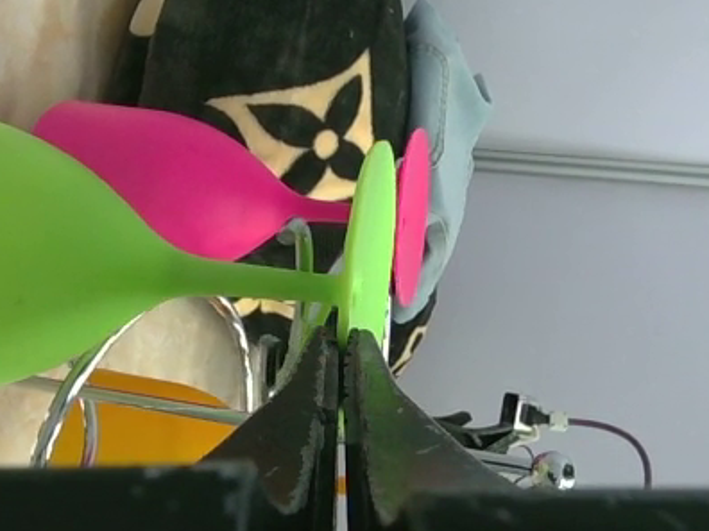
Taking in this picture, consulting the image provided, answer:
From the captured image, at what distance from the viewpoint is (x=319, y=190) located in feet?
1.495

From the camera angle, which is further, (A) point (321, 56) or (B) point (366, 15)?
(B) point (366, 15)

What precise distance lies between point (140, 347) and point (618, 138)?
78.5 cm

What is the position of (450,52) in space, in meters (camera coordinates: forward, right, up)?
(0.610, 0.084, 0.186)

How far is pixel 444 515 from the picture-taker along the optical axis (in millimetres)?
33

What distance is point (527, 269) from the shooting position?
1.128 metres

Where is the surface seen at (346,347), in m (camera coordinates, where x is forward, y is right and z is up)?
(0.135, -0.002, -0.016)

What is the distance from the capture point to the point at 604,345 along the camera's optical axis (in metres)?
1.079

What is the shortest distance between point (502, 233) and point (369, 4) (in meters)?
0.687

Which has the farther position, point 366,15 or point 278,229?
point 366,15

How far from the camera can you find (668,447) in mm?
1029

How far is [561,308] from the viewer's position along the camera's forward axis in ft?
3.623

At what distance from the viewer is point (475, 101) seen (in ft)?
2.210

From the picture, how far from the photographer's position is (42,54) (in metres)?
0.414

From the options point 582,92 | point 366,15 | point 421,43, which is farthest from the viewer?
point 582,92

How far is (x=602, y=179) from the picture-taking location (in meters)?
1.127

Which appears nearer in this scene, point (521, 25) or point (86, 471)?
point (86, 471)

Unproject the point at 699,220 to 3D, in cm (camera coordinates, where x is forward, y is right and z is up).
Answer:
(108.3, 53.2, 6.9)

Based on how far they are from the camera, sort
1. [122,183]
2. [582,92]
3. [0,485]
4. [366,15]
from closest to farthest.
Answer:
1. [0,485]
2. [122,183]
3. [366,15]
4. [582,92]

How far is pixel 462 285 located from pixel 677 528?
1122 millimetres

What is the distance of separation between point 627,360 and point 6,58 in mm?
951

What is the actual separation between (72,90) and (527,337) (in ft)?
2.735

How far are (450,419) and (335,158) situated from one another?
0.456 metres
